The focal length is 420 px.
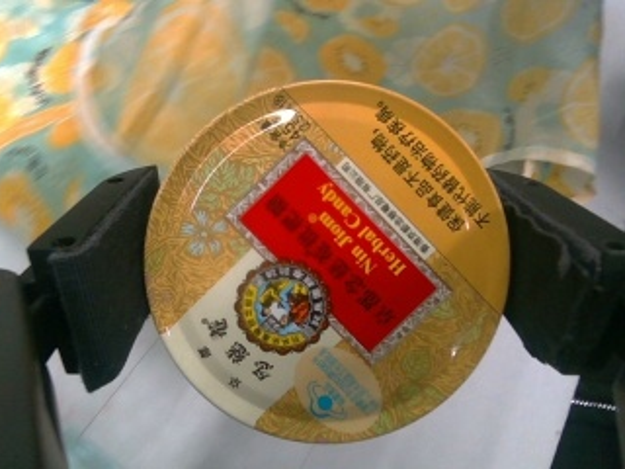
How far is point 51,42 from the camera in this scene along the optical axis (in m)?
0.255

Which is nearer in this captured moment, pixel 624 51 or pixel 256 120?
pixel 256 120

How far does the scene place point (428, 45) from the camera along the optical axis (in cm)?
30.6

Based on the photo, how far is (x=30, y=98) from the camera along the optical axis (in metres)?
0.238

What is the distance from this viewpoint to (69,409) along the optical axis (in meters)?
0.188

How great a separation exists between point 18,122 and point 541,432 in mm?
334

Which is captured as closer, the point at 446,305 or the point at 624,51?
the point at 446,305

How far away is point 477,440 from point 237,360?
195mm

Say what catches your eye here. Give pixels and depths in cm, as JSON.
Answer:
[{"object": "round yellow-and-red herbal candy tin", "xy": [325, 262], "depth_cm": 7.5}]

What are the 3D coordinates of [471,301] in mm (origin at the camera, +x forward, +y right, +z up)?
(78, 29, -12)

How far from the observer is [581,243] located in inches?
2.74

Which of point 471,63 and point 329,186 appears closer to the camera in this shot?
point 329,186

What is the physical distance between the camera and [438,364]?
7.8cm

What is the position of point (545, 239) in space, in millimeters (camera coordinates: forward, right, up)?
(75, 40, -1)

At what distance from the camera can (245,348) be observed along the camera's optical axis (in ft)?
0.244

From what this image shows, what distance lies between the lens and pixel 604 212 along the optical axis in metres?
0.294

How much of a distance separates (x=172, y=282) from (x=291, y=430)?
0.034 meters
